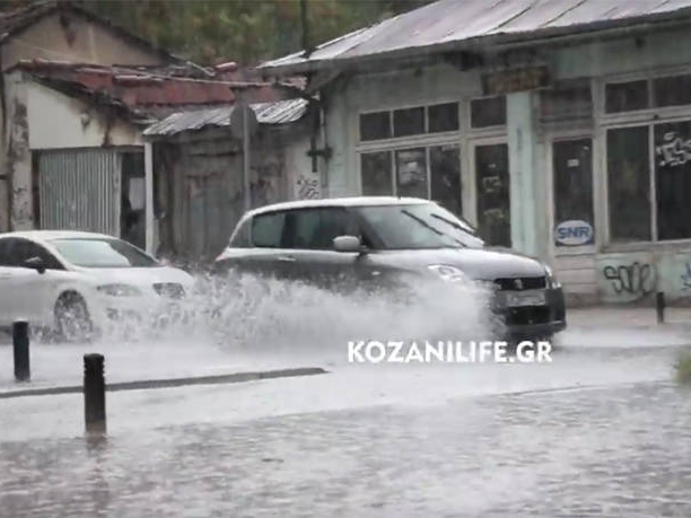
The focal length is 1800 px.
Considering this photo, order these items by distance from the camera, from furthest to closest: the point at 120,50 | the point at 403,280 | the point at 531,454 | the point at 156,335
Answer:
the point at 120,50, the point at 156,335, the point at 403,280, the point at 531,454

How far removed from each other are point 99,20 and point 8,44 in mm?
3175

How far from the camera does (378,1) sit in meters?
61.9

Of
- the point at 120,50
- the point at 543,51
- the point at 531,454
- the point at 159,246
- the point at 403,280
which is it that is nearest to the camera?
the point at 531,454

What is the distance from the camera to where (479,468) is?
10.4 m

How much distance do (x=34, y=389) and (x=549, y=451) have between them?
654 centimetres

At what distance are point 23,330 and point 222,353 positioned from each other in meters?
3.48

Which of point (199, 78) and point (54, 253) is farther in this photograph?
point (199, 78)

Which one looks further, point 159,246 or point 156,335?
point 159,246

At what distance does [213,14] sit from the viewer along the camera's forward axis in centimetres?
5548

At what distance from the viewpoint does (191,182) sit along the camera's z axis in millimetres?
33487

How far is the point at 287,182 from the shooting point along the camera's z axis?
31871 millimetres

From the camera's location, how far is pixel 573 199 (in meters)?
28.0

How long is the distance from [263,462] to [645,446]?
235 centimetres

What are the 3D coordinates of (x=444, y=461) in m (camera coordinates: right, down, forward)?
(0.59, 1.21, 10.75)

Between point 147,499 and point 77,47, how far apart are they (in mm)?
31138

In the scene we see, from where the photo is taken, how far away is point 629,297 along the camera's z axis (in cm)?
2685

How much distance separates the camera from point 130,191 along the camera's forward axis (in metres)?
34.5

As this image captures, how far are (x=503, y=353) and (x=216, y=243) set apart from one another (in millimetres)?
15130

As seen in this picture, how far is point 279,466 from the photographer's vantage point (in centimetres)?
1080

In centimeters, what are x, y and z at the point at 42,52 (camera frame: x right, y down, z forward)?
(-654, -446, 3878)

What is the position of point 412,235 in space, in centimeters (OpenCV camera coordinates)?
(73, -26, 1961)

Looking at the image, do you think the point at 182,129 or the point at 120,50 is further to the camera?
the point at 120,50
